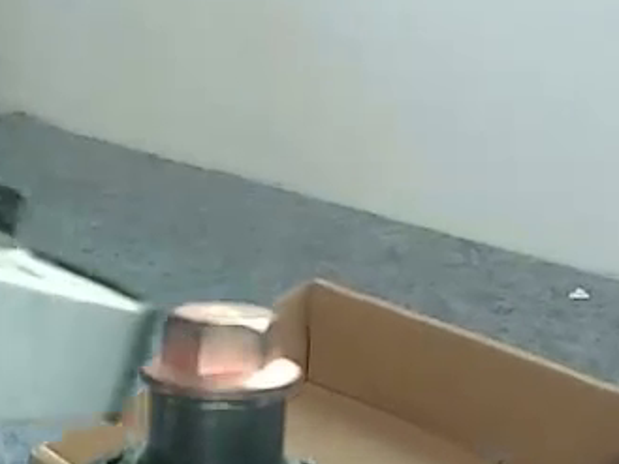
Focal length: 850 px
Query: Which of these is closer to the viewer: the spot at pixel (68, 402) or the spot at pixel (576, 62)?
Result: spot at pixel (68, 402)
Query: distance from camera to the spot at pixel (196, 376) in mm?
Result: 101
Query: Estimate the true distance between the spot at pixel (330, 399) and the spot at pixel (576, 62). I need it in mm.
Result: 223
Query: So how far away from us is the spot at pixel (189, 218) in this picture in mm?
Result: 550
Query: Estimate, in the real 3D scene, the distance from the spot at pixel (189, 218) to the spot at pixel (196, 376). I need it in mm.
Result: 454
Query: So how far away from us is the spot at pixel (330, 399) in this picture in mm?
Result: 365
